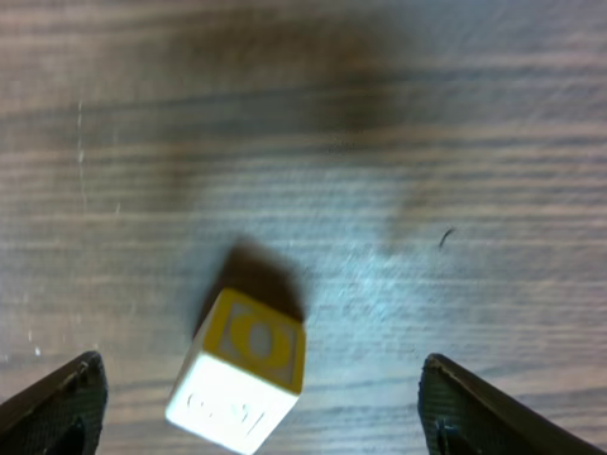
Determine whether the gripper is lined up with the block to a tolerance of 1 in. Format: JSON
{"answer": true}
